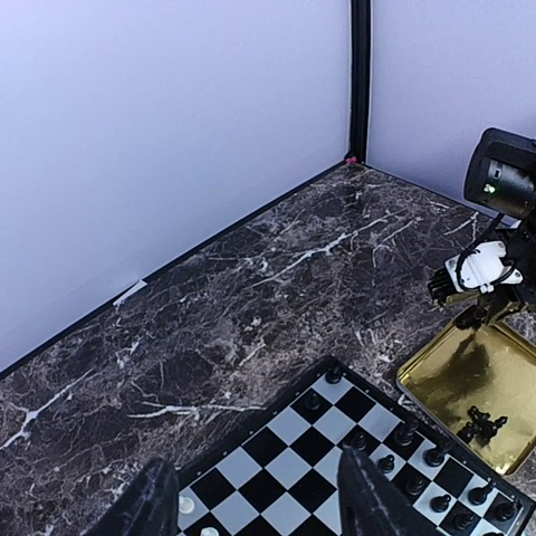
For alignment with the black pawn at column 439, row 503, how should the TCP move sideways and vertically in the tool frame, in cm?
right by 16.4 centimetres, down by 20.9 centimetres
how far the gold tray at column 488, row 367 from gripper fingers
(Unit: cm)
40.6 centimetres
i need the depth for the black pawn at column 439, row 503
(Unit: cm)
26.6 centimetres
